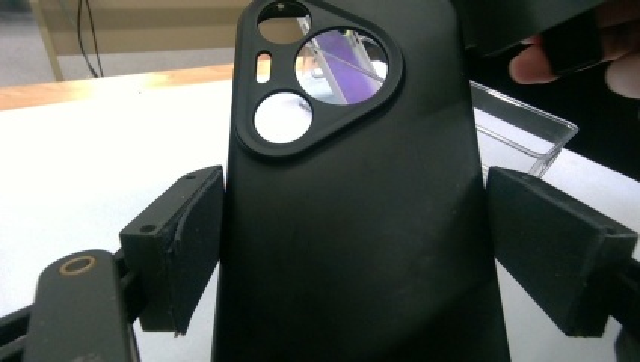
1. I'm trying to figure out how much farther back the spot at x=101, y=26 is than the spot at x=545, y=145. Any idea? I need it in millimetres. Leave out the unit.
843
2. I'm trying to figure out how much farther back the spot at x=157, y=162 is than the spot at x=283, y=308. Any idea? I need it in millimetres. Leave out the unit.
187
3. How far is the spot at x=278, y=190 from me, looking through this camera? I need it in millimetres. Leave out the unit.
86
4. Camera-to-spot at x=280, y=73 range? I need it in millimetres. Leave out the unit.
99
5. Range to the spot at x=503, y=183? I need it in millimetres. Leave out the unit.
80
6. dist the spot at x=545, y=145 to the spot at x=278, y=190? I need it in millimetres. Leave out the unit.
295
